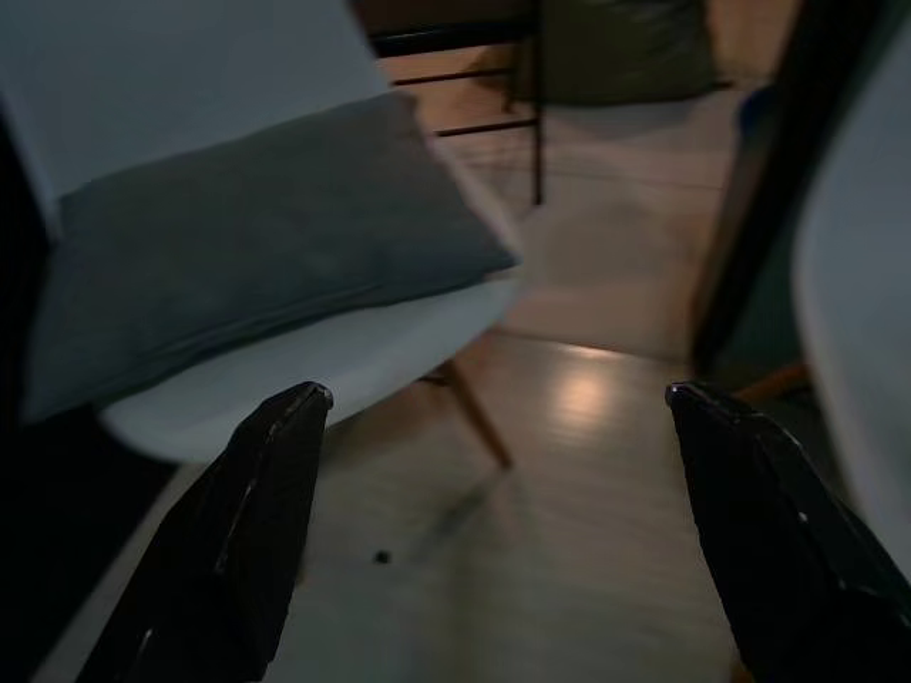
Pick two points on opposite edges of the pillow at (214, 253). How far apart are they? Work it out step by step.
Physical size ~ 38.7 cm
Opposite edges: (38, 310), (449, 178)
Apparent size = sqrt((449 - 38)**2 + (310 - 178)**2) = 432 px
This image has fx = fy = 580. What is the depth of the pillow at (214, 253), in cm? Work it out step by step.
Depth = focal length * physical size / apparent size = 580 * 38.7 / 432 = 52.0 cm
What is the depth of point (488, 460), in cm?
94.9
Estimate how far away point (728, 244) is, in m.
0.850
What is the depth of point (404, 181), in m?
0.556
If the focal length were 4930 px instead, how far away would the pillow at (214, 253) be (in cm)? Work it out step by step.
Depth = focal length * physical size / apparent size = 4930 * 38.7 / 432 = 441.6 cm
